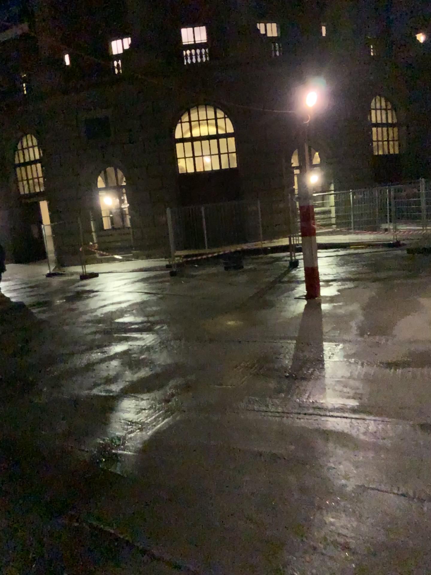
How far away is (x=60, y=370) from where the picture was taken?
15.4 feet

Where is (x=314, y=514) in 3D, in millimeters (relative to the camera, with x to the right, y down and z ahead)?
(454, 1060, 2178)

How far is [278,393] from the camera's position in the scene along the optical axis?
147 inches

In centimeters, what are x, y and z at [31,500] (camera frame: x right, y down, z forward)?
(-96, 116, 252)

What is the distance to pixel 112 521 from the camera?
2275 mm

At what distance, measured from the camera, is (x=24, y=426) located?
3.36 meters

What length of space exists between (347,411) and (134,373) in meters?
2.08

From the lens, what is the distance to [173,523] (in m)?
2.20

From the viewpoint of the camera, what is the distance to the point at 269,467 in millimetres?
2633

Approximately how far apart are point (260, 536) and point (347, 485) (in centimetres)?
58

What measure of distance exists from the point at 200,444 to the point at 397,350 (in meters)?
2.32

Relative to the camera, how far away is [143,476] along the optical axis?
2645 millimetres

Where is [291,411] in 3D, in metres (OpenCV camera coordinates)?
(0.54, 0.91, 3.38)

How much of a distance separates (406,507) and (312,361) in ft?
7.29

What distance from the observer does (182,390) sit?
13.1 ft

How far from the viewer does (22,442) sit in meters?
3.13
